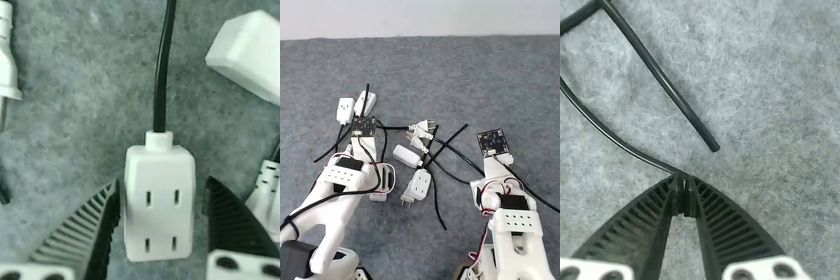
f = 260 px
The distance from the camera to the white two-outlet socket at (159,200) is 11 centimetres.
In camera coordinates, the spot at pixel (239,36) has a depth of 10 centimetres.
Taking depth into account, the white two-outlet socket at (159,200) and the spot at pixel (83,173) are 4 centimetres apart.
